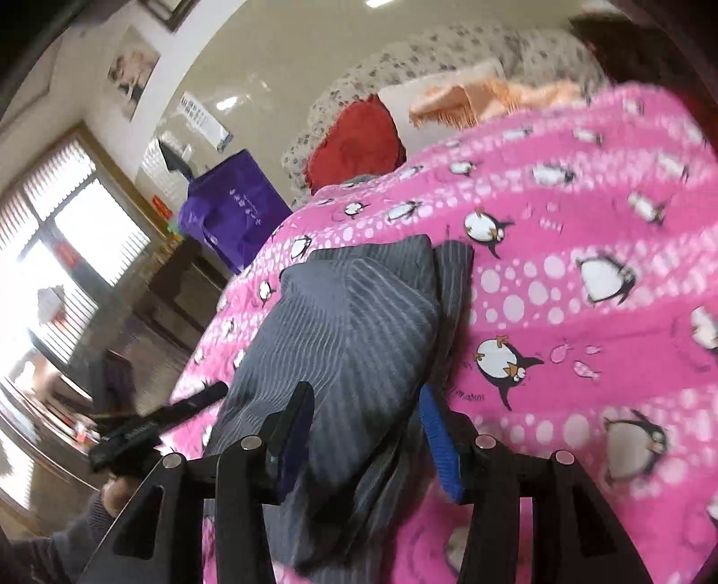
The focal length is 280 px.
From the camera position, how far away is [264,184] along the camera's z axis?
0.733 metres

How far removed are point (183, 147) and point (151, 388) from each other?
81.43 inches

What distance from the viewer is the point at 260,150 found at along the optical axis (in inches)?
51.48

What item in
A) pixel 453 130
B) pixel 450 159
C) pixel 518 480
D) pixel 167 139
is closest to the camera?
pixel 518 480

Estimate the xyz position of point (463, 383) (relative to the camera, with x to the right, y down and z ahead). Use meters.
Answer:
(0.075, 0.048, 0.192)

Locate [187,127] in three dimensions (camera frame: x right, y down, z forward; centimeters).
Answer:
(-118.3, -129.4, 125.9)

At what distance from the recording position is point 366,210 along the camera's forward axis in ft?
1.342

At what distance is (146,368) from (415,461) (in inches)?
107.24

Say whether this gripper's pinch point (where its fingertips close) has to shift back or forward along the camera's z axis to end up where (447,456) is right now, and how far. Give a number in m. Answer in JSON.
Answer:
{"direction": "back", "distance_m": 0.050}

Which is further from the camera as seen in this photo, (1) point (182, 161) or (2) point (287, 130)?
(1) point (182, 161)

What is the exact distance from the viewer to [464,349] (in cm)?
20.7

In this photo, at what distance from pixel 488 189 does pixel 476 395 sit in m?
0.212

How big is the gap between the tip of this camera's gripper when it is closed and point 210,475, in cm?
8.0

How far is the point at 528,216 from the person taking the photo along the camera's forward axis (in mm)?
211

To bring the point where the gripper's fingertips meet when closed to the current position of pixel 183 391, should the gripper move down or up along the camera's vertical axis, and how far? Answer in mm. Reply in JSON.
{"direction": "down", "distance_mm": 115}

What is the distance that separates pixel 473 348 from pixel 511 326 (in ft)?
0.117

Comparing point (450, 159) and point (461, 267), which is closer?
point (461, 267)

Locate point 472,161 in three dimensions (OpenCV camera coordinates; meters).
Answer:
(0.150, -0.214, 0.310)

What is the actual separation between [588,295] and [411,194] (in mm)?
267

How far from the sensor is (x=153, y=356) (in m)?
2.020

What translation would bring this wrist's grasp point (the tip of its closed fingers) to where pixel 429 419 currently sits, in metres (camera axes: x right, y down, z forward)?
(0.026, 0.004, -0.024)

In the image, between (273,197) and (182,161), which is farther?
(182,161)

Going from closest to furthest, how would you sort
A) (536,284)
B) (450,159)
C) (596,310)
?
(596,310)
(536,284)
(450,159)

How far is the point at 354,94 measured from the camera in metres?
0.752

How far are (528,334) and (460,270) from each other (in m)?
0.084

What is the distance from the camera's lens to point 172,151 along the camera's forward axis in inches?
56.82

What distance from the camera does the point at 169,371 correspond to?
2.125 m
